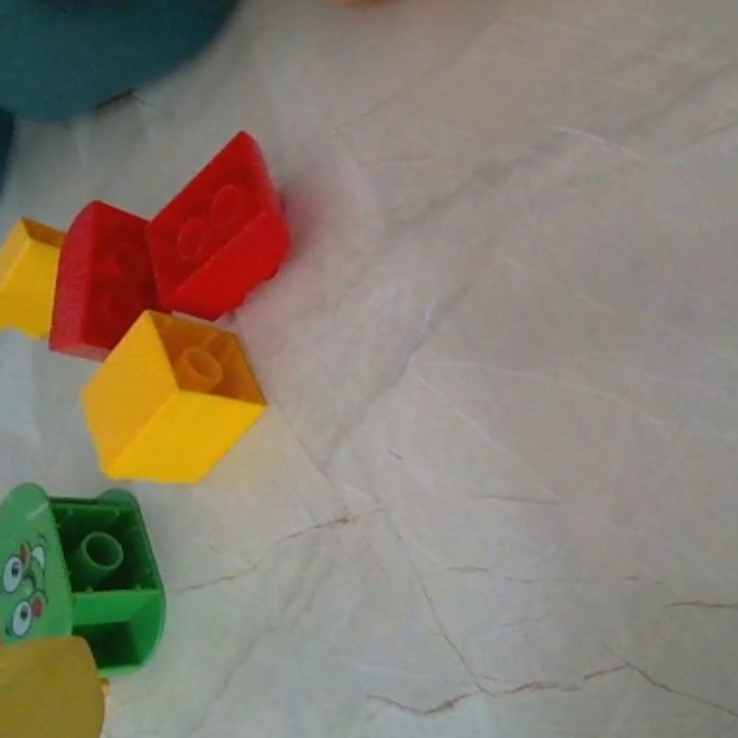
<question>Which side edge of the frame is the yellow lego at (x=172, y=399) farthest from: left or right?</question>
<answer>Right</answer>
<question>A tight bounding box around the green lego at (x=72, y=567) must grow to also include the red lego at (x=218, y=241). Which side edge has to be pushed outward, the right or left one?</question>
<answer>Right</answer>
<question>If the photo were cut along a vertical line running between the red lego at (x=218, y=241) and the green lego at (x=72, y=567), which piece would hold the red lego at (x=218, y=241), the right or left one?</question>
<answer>Right</answer>
